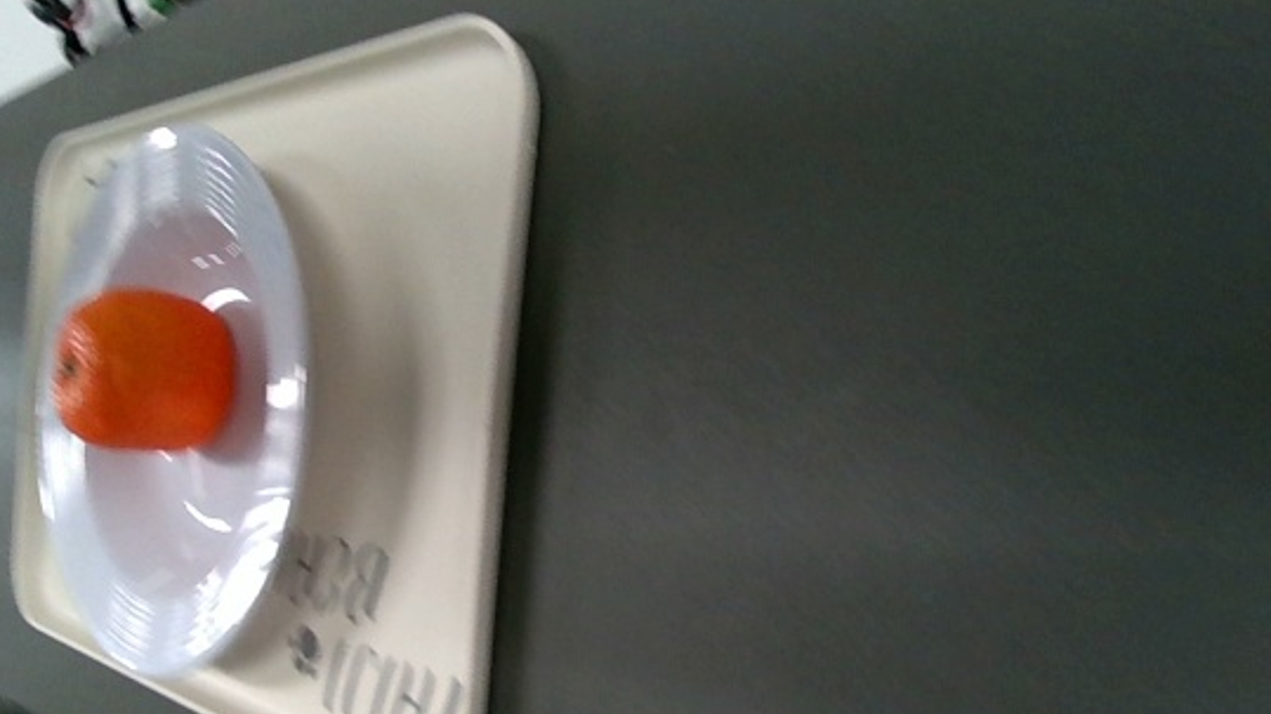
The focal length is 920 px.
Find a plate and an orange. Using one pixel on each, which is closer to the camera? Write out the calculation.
Plate: pixel (166, 538), depth ~ 42.9 cm
Orange: pixel (145, 361), depth ~ 35.6 cm
Compare the depths: 35.6 < 42.9
Closer to the camera: orange
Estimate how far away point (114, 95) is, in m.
0.48
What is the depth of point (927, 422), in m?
0.21
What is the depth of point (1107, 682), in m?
0.19
